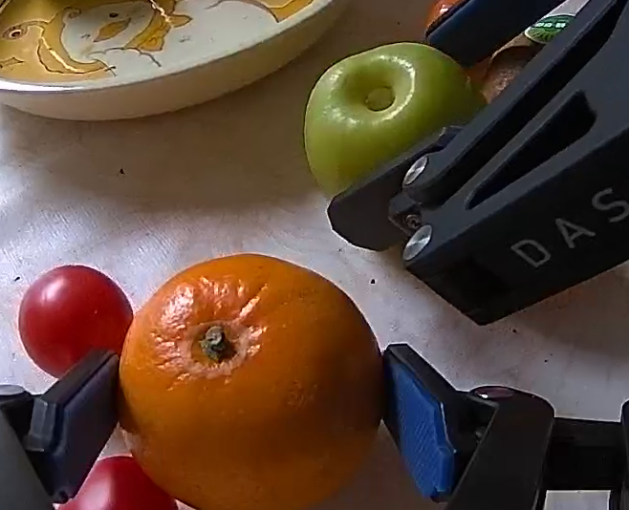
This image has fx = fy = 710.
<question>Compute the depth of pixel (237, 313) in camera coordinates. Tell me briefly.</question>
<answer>Pixel (237, 313) is at a depth of 0.134 m.</answer>
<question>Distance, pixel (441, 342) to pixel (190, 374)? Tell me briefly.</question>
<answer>The real-world distance between pixel (441, 342) and pixel (190, 374) is approximately 0.083 m.</answer>
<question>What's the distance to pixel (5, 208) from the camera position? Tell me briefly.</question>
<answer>Pixel (5, 208) sits 0.232 m from the camera.</answer>
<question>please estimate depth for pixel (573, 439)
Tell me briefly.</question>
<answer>In camera coordinates, pixel (573, 439) has a depth of 0.099 m.</answer>
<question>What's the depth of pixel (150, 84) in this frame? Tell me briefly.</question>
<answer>In camera coordinates, pixel (150, 84) has a depth of 0.213 m.</answer>
